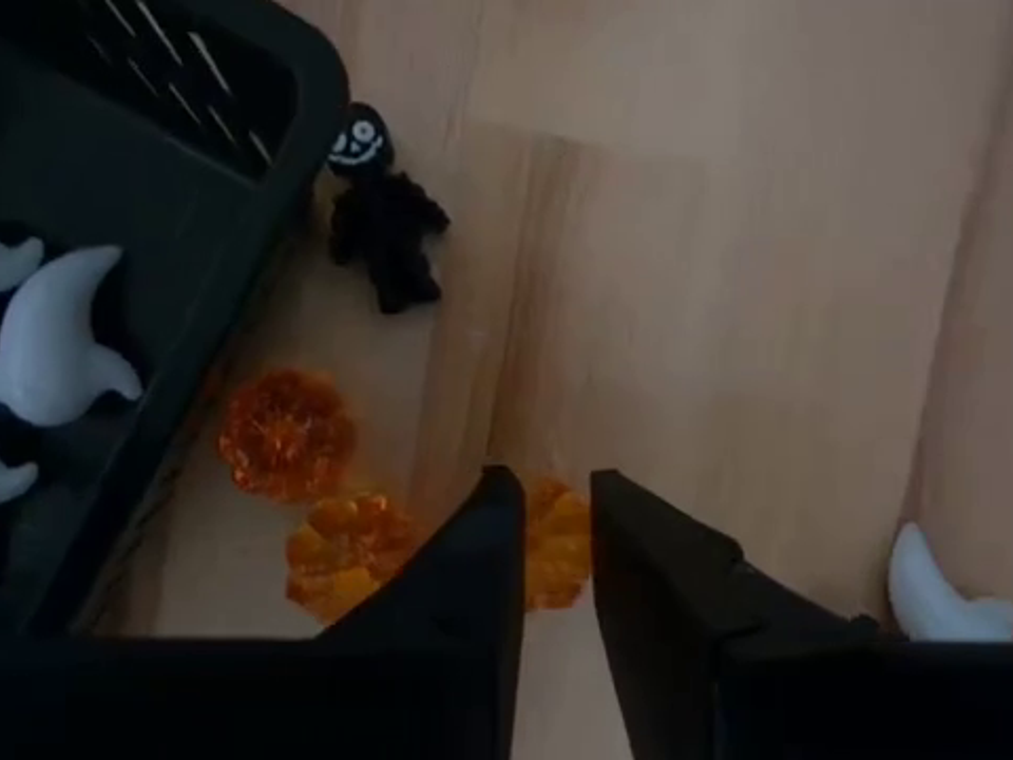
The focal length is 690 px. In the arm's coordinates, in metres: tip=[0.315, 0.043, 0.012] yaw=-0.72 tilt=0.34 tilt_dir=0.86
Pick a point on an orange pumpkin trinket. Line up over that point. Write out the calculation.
Orange pumpkin trinket: at (556, 543)
Spot straight below the gripper: (566, 493)
Offset right in the image: about -0.002 m
Offset up in the image: about -0.008 m
Image right, in the arm's axes = (cos(yaw), sin(yaw)) = (cos(-0.72), sin(-0.72)) = (0.752, -0.659)
Image up, in the arm's axes = (-sin(yaw), cos(yaw)) = (0.659, 0.752)
Move = offset right * image right + offset up * image up = -0.002 * (0.752, -0.659) + (-0.008) * (0.659, 0.752) = (-0.007, -0.005) m
New position = tip + move = (0.315, 0.043) + (-0.007, -0.005) = (0.308, 0.038) m
Length of the move = sqrt((-0.007)^2 + (-0.005)^2) = 0.009 m
Lined up before the move (within 0.02 m)? 0.009 < 0.02, so yes
